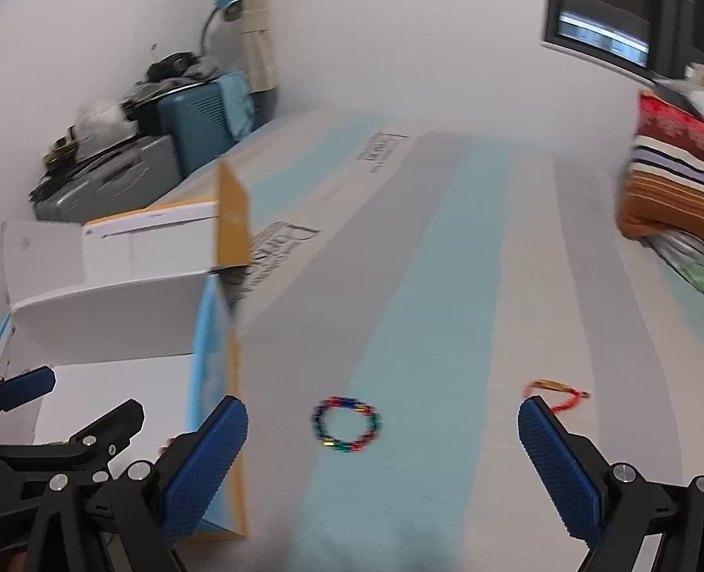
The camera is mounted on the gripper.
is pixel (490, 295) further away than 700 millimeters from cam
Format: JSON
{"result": false}
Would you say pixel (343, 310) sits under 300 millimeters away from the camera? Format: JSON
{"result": false}
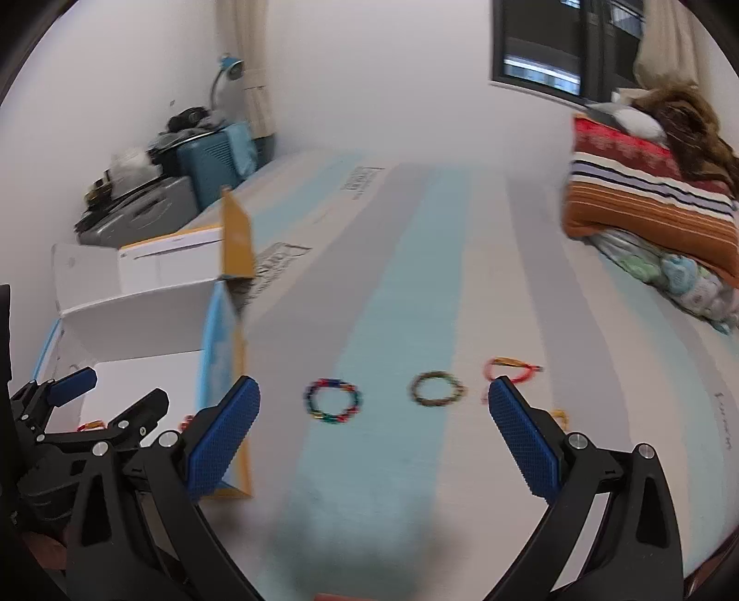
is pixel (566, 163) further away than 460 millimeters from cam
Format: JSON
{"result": true}
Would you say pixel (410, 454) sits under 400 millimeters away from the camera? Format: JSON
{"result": true}
